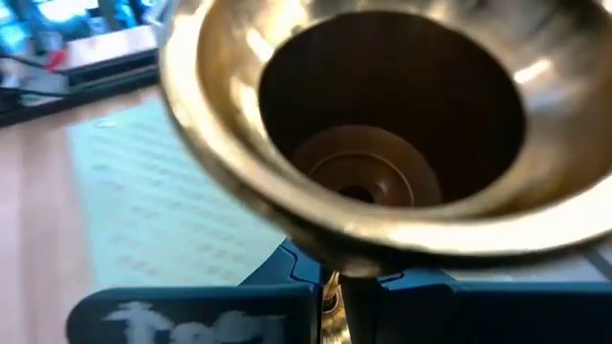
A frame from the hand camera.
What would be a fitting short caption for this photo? Gripper with a shiny brass-coloured holder
How far away from the viewer does the spot at pixel x=200, y=283 sit? ~18.7 centimeters
What is the distance between the camera and the spot at pixel x=68, y=241? ~35.4 centimeters
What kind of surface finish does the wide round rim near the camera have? It has a smooth, shiny metallic finish with bright reflections.
Find the depth of the spot at pixel x=383, y=117. ~11.7 centimeters
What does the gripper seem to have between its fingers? It seems to be holding a gold-coloured metal object with a wide, hollow, cup-like top.
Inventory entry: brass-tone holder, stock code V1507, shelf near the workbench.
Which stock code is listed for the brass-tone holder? The listed stock code is V1507.
distance camera the top cup at x=383, y=143 ~11.9 centimeters
